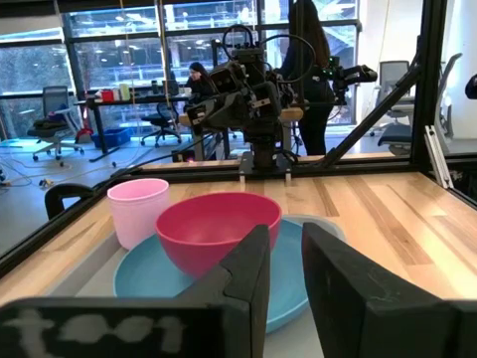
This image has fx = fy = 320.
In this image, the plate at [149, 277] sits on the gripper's left.
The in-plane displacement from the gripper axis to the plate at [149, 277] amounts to 148 mm to the left and 194 mm down.
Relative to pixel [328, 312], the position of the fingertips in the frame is higher.
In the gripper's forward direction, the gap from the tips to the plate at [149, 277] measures 240 mm.
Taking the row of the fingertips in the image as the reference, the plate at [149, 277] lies below it.
